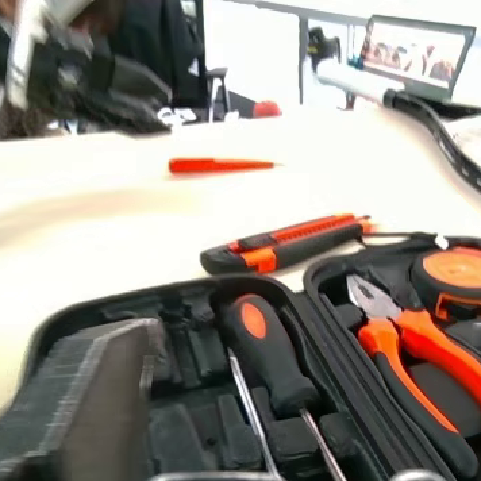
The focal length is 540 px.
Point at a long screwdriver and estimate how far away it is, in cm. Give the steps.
Location: (262, 338)
Endpoints: (273, 407), (314, 386)
Size in the image = √((314 - 273)² + (407 - 386)²) = 46 px
True size ≈ 2.1 cm
Depth = focal length · true size / size in the image = 540 · 2.1 / 46 = 24.7 cm
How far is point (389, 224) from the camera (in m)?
0.44
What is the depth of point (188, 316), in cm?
30.0
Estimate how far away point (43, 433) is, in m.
0.07
